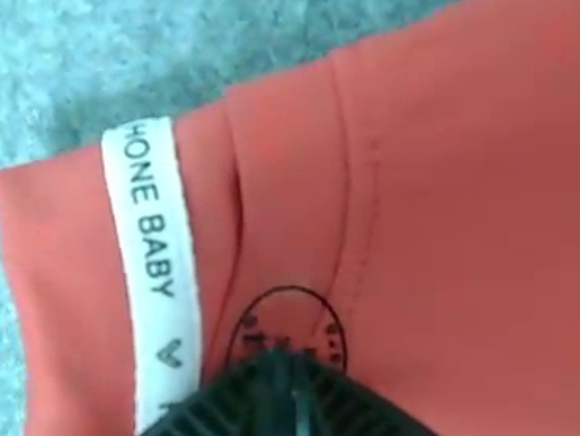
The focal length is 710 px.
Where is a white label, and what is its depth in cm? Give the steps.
Pixel: (137, 149)
Edge pixels: (126, 278), (195, 270)
Apparent size = sqrt((195 - 126)^2 + (278 - 270)^2) = 69 px
Actual size: about 1.1 cm
Depth = focal length * actual size / apparent size = 710 * 1.1 / 69 = 11.3 cm
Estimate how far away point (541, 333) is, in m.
0.116
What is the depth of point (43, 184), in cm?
11.4
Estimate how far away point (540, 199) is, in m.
0.112
